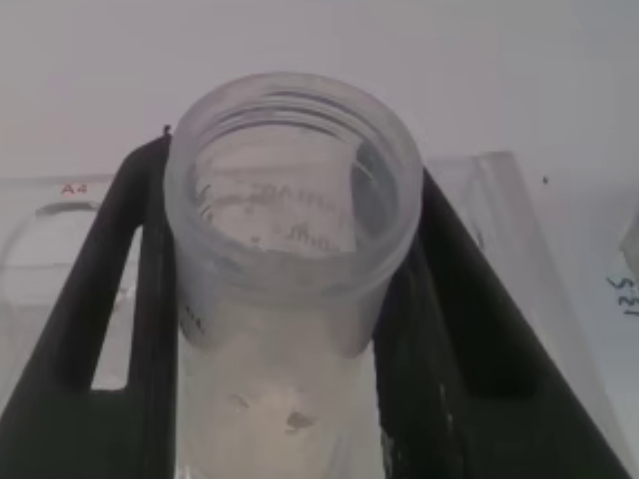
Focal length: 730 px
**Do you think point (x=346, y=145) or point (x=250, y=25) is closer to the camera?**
point (x=346, y=145)

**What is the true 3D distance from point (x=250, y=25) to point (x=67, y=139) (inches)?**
3.5 inches

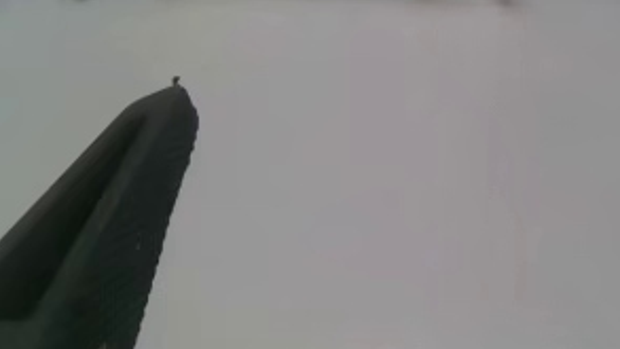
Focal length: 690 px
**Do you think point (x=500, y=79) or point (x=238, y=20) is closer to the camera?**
point (x=500, y=79)

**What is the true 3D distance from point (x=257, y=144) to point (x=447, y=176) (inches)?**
4.0 inches

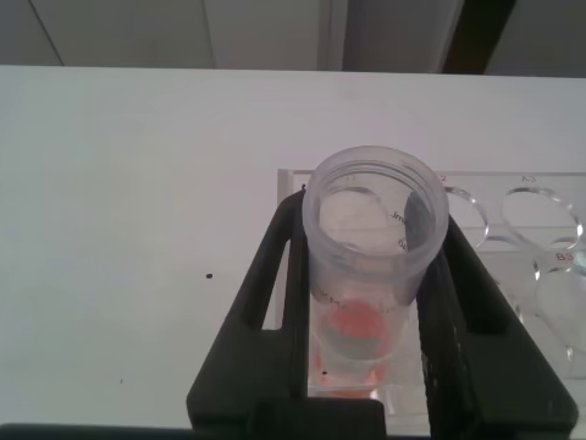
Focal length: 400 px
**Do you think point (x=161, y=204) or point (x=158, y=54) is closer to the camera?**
point (x=161, y=204)

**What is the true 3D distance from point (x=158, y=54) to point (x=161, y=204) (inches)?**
38.7 inches

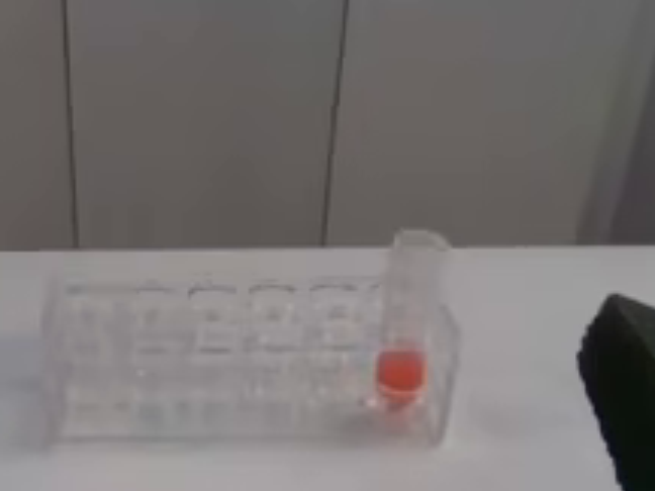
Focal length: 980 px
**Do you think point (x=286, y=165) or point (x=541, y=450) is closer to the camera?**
point (x=541, y=450)

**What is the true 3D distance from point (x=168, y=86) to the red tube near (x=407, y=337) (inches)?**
37.0 inches

